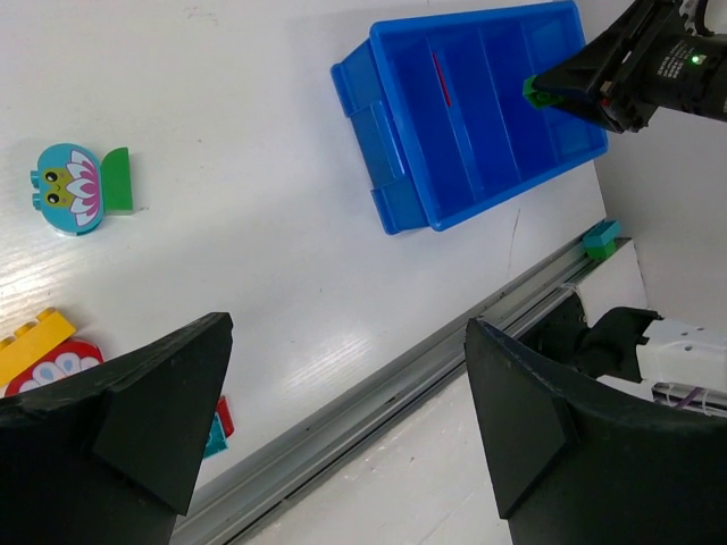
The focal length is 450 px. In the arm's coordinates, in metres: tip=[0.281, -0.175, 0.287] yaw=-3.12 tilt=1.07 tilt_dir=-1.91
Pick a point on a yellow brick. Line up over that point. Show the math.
Yellow brick: at (53, 329)
Where the gripper would land: (181, 315)
Error right in the picture ≈ -0.089 m
Error up in the picture ≈ -0.010 m
Picture right, in the arm's axes = (cos(yaw), sin(yaw)) = (cos(-3.12), sin(-3.12)) = (-1.000, -0.022)
Picture up, in the arm's axes = (-sin(yaw), cos(yaw)) = (0.022, -1.000)
Move = error right * picture right + error up * picture up = -0.089 * (-1.000, -0.022) + (-0.010) * (0.022, -1.000) = (0.089, 0.012) m
Goal = tip + move = (0.281, -0.175) + (0.089, 0.012) = (0.370, -0.163) m
Distance to move = sqrt(0.089^2 + 0.012^2) = 0.090 m
Lined up already (within 0.02 m)? 0.090 >= 0.02, so no
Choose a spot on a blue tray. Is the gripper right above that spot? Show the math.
Blue tray: at (452, 141)
Where the gripper would land: (181, 315)
Error right in the picture ≈ 0.255 m
Error up in the picture ≈ 0.189 m
Picture right, in the arm's axes = (cos(yaw), sin(yaw)) = (cos(-3.12), sin(-3.12)) = (-1.000, -0.022)
Picture up, in the arm's axes = (-sin(yaw), cos(yaw)) = (0.022, -1.000)
Move = error right * picture right + error up * picture up = 0.255 * (-1.000, -0.022) + 0.189 * (0.022, -1.000) = (-0.251, -0.195) m
Goal = tip + move = (0.281, -0.175) + (-0.251, -0.195) = (0.030, -0.370) m
Distance to move = sqrt((-0.251)^2 + (-0.195)^2) = 0.318 m
Lined up (within 0.02 m)? 0.318 >= 0.02, so no
